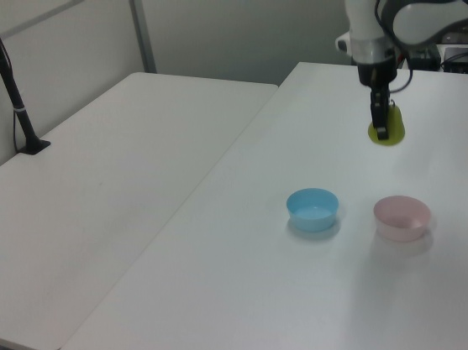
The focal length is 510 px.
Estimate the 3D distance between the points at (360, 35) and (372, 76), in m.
0.088
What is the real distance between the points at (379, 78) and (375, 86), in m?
0.018
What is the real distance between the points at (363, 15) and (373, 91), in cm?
15.6
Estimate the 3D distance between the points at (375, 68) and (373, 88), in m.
0.038
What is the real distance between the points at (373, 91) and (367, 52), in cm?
8.7
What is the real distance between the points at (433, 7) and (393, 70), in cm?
20.7
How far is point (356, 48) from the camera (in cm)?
95.9
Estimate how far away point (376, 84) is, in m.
0.994
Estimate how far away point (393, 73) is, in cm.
99.2
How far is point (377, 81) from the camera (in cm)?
99.1
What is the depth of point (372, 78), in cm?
98.9
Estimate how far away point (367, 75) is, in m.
0.991
